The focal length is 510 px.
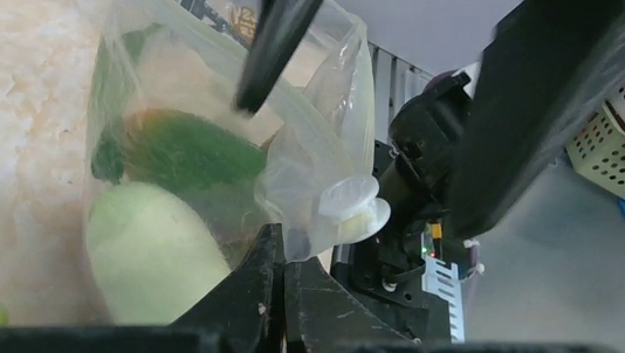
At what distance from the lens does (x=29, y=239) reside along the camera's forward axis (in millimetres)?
332

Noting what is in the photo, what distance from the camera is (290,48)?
0.096 metres

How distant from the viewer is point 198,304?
8.7 centimetres

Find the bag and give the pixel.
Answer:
(222,69)

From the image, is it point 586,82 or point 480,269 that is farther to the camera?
point 480,269

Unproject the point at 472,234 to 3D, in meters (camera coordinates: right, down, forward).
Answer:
(0.034, 0.012, 0.111)

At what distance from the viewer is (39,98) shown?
1.339 ft

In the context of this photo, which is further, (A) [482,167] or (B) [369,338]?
(A) [482,167]

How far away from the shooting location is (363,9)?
2.294ft

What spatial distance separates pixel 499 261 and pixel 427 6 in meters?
0.349

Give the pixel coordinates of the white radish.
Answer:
(152, 251)

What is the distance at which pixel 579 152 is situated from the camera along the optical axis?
0.746 meters

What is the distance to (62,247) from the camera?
0.339 meters

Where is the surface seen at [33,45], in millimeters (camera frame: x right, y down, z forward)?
(-254, -120, 443)

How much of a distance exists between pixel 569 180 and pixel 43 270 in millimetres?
679

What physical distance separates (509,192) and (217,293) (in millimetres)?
62

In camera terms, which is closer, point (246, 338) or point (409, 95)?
point (246, 338)

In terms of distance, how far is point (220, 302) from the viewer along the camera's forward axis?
88 millimetres

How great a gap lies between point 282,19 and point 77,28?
465 mm
